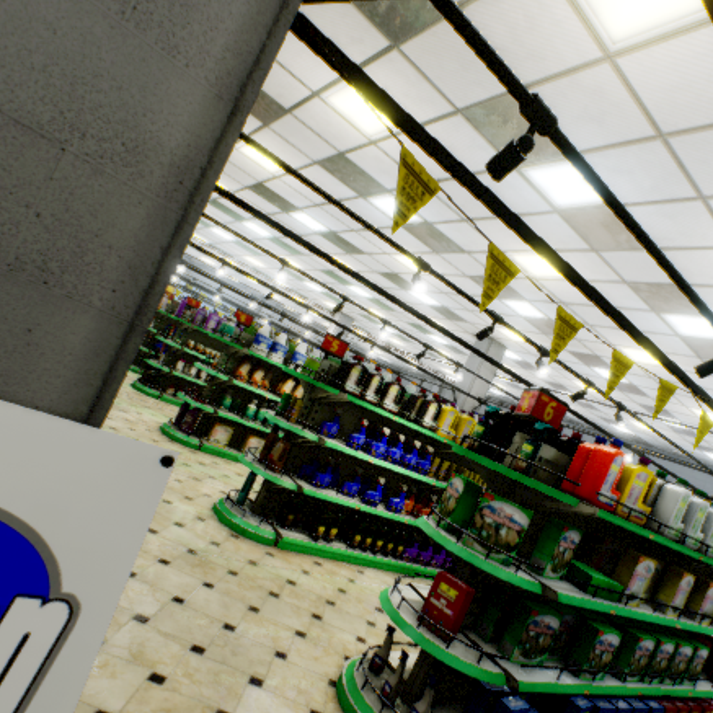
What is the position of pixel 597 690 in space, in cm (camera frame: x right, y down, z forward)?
(175, 243, 340)

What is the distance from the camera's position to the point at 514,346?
46.1 ft

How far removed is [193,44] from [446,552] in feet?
24.2

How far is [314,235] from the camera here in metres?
12.8

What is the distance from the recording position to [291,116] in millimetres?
7483

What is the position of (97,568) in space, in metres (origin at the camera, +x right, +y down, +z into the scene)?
(-0.50, 0.42, 1.05)

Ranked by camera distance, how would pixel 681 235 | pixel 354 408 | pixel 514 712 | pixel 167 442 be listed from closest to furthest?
pixel 514 712, pixel 681 235, pixel 354 408, pixel 167 442

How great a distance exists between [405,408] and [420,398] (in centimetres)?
23

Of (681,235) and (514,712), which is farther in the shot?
(681,235)

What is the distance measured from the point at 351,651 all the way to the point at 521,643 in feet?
5.09

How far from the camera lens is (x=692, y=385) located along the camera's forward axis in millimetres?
3198

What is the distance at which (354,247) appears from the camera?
12.1 m

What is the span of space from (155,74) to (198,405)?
27.1 feet

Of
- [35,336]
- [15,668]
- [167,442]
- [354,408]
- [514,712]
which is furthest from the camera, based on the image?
[167,442]

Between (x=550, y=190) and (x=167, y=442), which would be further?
(x=167, y=442)

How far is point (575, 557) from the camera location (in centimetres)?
401

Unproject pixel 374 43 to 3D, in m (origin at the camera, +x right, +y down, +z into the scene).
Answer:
(0.21, -2.88, 5.17)

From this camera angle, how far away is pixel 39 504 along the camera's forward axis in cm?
101

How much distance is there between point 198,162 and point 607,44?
3685mm

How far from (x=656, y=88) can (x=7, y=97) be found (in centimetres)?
429

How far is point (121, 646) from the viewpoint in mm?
3154

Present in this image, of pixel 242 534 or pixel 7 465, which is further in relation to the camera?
pixel 242 534

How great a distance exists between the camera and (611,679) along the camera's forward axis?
11.9 ft
